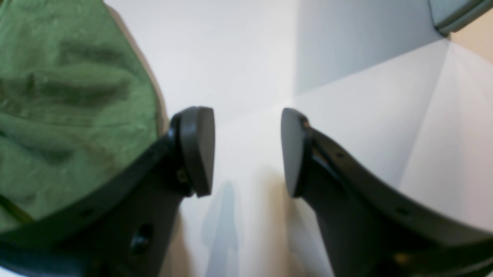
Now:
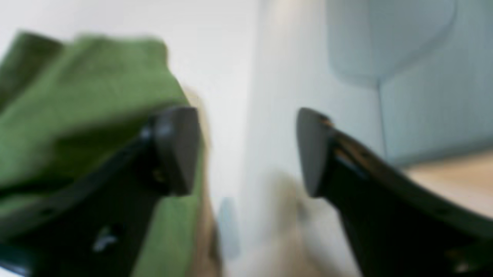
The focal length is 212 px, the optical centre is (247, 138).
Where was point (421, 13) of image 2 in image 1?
out of view
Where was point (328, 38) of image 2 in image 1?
out of view
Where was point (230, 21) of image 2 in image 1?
out of view
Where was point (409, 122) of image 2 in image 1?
out of view
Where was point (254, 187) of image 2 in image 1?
[311, 35]
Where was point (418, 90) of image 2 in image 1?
out of view
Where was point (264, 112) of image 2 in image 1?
out of view
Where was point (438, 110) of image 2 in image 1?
out of view
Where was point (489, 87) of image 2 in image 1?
out of view
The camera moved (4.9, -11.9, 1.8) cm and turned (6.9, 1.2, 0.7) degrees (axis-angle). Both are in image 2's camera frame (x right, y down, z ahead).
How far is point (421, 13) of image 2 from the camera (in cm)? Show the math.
In image 1: out of view, so can't triangulate
Depth: about 18.3 cm
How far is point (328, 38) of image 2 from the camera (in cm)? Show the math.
In image 1: out of view, so can't triangulate
Depth: about 25.4 cm
